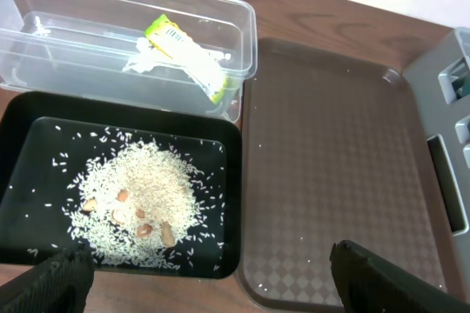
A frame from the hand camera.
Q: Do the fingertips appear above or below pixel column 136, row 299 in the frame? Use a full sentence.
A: In the frame, the fingertips are above pixel column 136, row 299.
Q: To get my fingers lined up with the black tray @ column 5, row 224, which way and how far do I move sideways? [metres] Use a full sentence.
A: With respect to the gripper tips, the lateral displacement of the black tray @ column 5, row 224 is 0.22 metres to the left.
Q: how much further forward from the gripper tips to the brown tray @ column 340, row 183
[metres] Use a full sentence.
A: Moving straight along its axis, the tool tip reaches the level of the brown tray @ column 340, row 183 after 0.27 metres.
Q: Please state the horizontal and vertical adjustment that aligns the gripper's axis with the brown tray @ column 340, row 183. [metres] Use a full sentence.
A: Aligning the claw with the brown tray @ column 340, row 183 in the end effector's frame takes 0.18 metres to the right and 0.14 metres down.
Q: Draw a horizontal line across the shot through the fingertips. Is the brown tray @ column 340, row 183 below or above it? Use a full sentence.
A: The brown tray @ column 340, row 183 appears above the fingertips in the shot.
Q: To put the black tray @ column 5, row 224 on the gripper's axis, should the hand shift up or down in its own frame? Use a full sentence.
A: To aim directly at the black tray @ column 5, row 224, the end effector must shift, in its own frame, down.
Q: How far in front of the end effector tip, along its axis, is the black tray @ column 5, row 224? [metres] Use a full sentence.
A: Ignoring sideways offset, the black tray @ column 5, row 224 is ahead of the fingertips along the tool axis by 0.16 metres.
